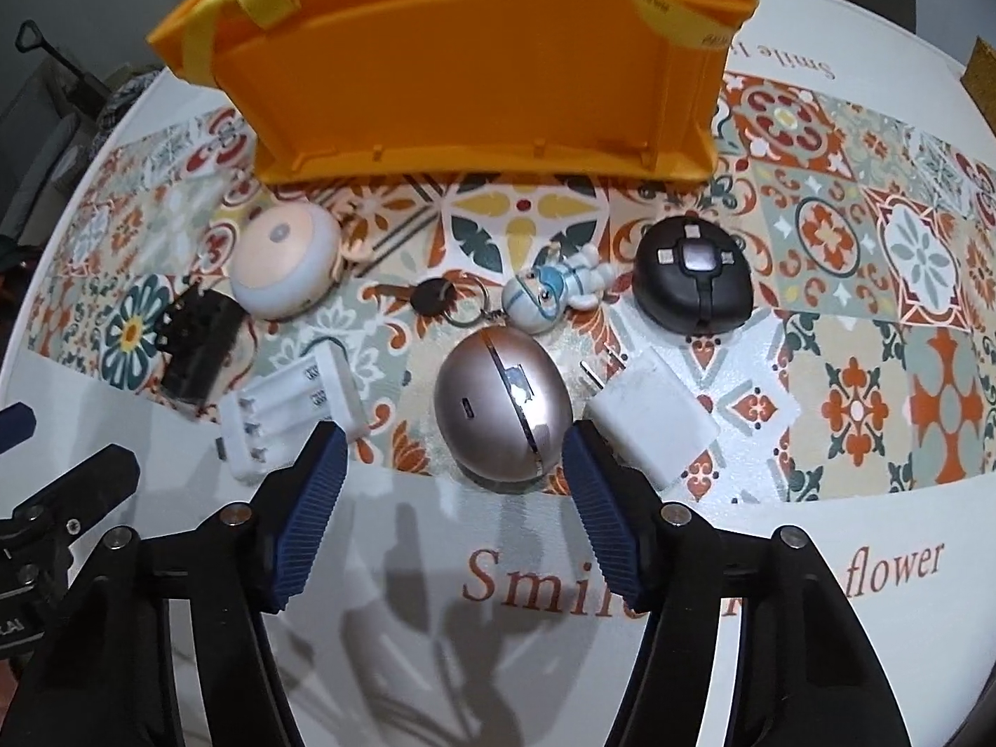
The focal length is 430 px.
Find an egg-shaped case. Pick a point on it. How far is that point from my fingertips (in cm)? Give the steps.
Where the fingertips would meet: pixel (455, 439), depth ≈ 12.9 cm
Egg-shaped case: pixel (503, 409), depth ≈ 15.4 cm
Ahead = object depth - fingertip depth = 15.4 - 12.9 = 2.5 cm
Right of the fingertips ≈ 1.7 cm
Down from the fingertips ≈ -0.4 cm
Straight-line distance = √(ahead² + right² + down²) = √(2.5² + 1.7² + (-0.4)²) = 3.0 cm
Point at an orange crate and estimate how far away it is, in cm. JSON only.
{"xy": [461, 74], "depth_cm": 17.6}
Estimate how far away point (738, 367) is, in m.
0.164
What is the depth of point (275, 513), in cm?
7.7
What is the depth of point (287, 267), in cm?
20.5
